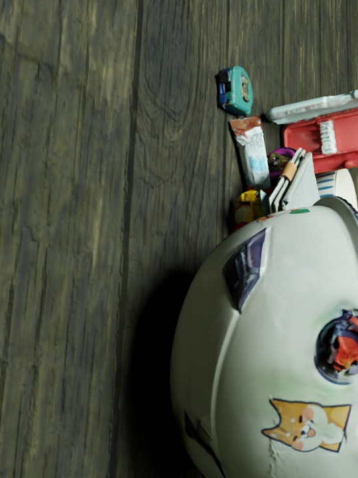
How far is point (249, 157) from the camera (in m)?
0.707
